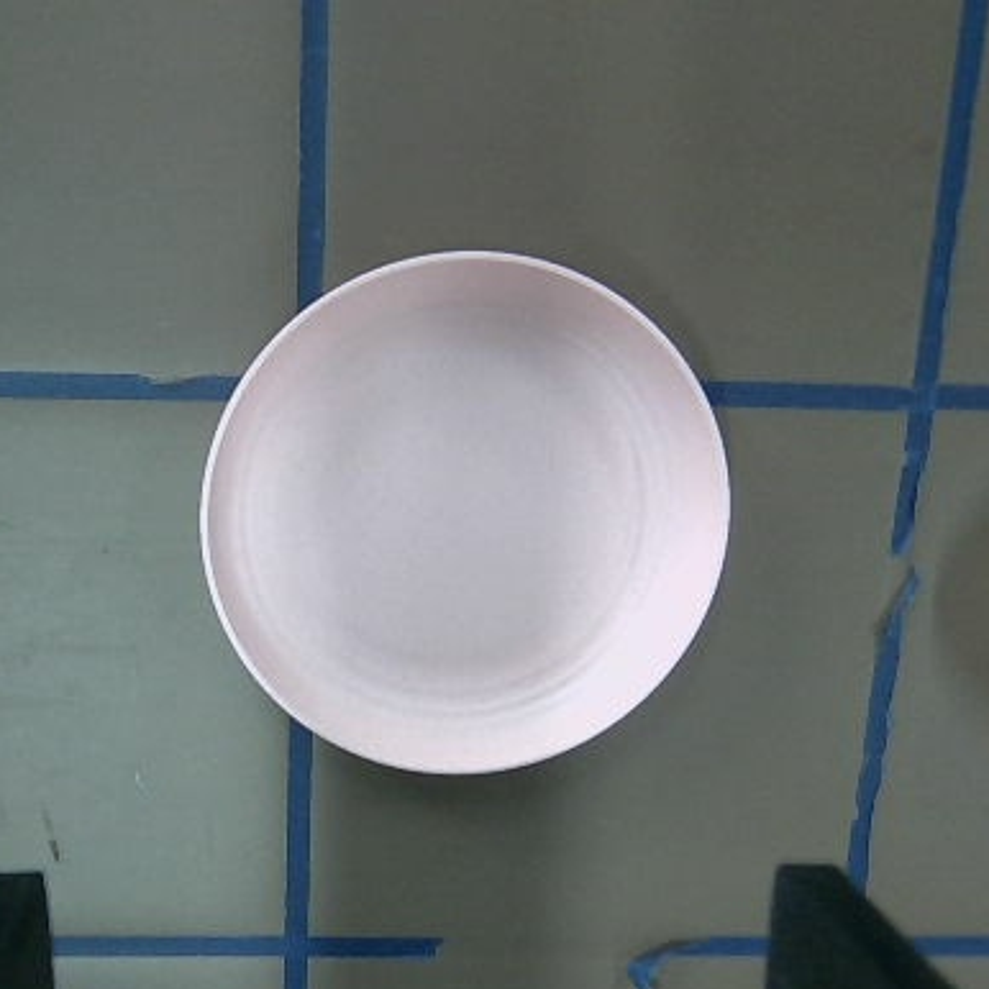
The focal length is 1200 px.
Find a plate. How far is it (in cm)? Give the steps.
Location: (462, 526)
Endpoints: (201, 512), (726, 512)
Apparent size = 726 - 201 = 525 px
Actual size: about 19.6 cm
Depth = focal length * actual size / apparent size = 1200 * 19.6 / 525 = 44.8 cm
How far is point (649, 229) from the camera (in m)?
0.450
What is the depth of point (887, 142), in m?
0.445
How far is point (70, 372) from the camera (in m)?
0.458
